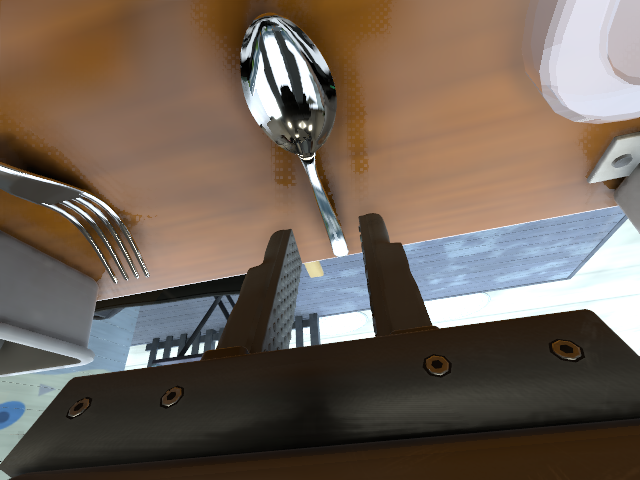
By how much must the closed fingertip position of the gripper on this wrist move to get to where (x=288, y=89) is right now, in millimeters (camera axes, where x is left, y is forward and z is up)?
(15, -45, 50)

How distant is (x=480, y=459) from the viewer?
0.137ft

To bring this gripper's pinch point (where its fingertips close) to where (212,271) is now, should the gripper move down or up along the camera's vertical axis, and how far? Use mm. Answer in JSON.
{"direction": "down", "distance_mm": 21}

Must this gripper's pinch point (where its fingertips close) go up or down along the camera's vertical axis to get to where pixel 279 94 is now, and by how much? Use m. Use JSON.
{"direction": "up", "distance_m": 0.049}

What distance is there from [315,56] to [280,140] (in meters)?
0.031

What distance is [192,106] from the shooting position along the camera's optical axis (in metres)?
0.112

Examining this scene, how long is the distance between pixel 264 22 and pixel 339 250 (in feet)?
0.424

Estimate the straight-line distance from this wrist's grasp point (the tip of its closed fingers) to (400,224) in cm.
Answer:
5.1

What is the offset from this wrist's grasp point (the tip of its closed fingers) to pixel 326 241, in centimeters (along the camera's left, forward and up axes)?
(0.0, 3.8, -0.1)

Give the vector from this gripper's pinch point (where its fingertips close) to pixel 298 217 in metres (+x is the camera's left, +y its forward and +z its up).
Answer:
(0.016, 0.016, 0.012)

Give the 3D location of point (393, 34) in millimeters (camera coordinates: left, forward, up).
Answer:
(-22, 97, 62)

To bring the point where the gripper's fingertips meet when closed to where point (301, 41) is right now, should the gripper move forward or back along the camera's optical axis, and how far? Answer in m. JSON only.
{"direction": "back", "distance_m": 0.062}

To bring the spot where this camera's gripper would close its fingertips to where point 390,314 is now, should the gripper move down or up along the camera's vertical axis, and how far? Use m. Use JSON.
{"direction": "down", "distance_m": 0.020}

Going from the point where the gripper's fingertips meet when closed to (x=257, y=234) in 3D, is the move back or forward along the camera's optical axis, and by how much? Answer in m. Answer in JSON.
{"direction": "forward", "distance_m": 0.027}

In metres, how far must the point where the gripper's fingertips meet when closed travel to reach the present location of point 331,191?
0.023

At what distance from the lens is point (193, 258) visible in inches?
7.71

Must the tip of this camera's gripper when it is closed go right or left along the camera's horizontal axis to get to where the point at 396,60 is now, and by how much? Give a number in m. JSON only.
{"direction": "right", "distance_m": 0.020}

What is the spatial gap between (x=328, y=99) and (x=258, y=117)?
24 mm

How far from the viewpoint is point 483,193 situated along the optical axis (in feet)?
0.535

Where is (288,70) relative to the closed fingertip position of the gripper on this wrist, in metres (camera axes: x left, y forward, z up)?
(0.014, -0.051, 0.054)
